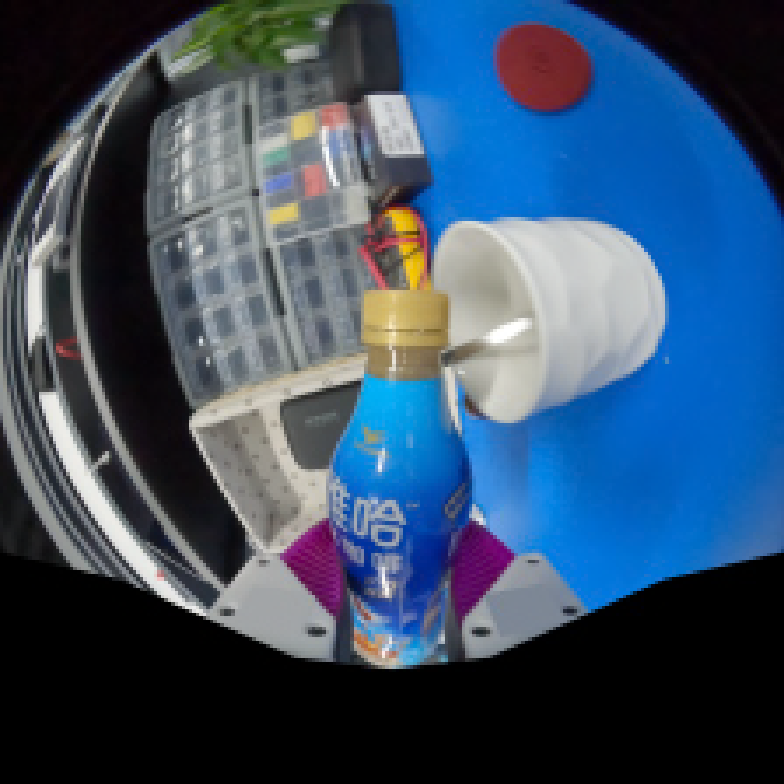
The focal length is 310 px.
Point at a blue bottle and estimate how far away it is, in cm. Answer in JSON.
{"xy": [397, 488], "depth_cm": 8.5}
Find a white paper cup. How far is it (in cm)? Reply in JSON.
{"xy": [593, 299], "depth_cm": 8.2}
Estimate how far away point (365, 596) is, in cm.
10.1
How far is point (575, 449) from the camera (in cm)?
20.1
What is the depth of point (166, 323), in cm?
34.7
